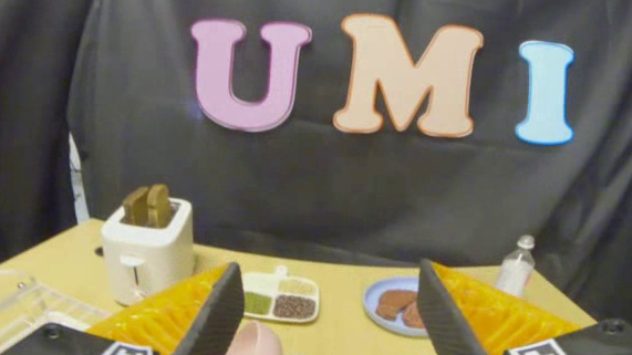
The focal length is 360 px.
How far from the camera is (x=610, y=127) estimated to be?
2.565ft

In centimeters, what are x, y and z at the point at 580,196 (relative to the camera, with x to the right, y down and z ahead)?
(75.9, 9.5, 85.1)

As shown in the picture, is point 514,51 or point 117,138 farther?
point 117,138

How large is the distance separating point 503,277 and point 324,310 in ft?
1.093

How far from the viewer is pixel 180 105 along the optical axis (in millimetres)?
883

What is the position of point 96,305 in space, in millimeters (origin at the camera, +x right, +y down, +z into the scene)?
(-384, 275, 516)

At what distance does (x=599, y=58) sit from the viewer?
75.9cm

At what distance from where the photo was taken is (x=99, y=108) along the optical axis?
90.4 centimetres

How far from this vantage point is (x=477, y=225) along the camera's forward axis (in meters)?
0.897

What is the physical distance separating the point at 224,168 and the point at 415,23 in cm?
64.7

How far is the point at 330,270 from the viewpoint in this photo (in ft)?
2.520

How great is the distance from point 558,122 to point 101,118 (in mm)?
1288

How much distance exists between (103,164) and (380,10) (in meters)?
0.917

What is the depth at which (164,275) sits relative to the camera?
524mm

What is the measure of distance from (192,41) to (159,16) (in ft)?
0.430

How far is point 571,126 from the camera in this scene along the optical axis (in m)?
0.824

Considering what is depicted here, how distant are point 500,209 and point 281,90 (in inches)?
26.61

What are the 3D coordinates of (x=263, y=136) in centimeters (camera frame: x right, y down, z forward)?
(-13.1, -11.5, 89.4)

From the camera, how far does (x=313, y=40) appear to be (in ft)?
2.701

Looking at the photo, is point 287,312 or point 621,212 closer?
point 287,312
